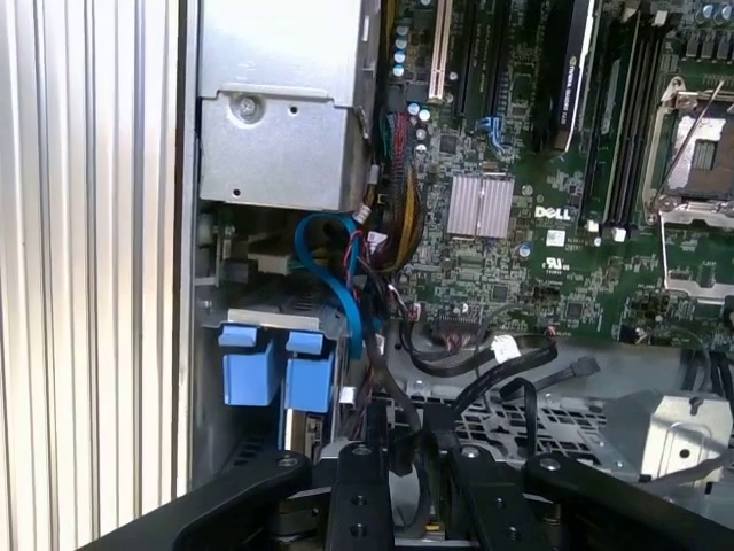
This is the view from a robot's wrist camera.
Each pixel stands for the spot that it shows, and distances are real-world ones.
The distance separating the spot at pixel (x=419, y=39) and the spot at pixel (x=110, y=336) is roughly 0.346 m.
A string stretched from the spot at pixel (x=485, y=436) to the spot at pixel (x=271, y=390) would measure 0.160 m.
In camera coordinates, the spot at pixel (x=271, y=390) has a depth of 0.225 m.
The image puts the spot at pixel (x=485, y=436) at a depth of 0.307 m.
